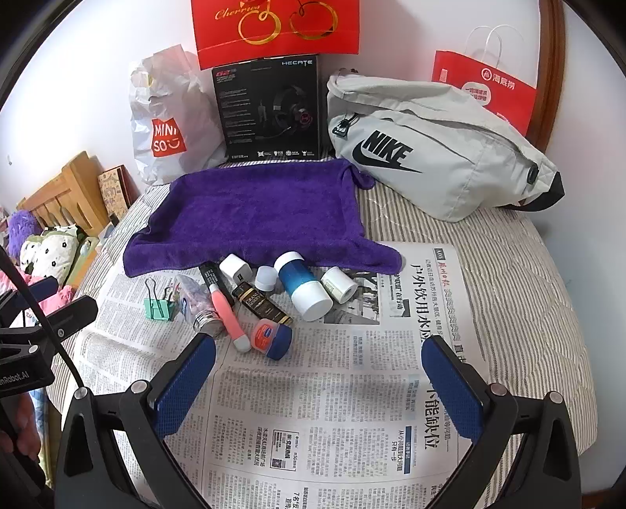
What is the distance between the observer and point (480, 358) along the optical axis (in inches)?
7.86

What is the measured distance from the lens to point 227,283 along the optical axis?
0.292m

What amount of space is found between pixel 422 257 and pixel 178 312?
321 mm

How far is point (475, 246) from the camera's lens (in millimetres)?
316

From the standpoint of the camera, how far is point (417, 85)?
0.296 metres

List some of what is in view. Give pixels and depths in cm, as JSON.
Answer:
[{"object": "white cap", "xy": [339, 285], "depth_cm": 25.2}, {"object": "small blue tin", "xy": [273, 337], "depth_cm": 21.7}, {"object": "blue bottle", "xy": [302, 286], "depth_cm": 24.3}, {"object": "towel", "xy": [259, 211], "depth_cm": 37.7}, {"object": "newspaper", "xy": [353, 432], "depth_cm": 16.9}, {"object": "pink tube", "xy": [229, 314], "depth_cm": 24.1}]

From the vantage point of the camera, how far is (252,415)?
7.08 inches

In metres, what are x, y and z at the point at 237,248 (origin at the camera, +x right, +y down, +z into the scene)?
(-0.092, -0.008, 0.285)

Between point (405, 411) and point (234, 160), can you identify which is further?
point (234, 160)

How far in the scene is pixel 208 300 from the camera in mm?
252

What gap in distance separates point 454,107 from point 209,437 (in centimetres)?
51.7

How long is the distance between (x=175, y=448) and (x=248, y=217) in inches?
13.01

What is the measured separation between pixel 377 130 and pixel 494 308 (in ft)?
1.080

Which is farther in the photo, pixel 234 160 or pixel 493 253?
pixel 234 160

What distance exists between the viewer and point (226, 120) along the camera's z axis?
43.8 centimetres

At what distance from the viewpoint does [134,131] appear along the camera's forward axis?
0.386 metres

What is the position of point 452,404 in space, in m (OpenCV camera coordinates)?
(0.052, 0.055, 0.066)

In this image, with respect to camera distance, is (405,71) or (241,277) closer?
(241,277)
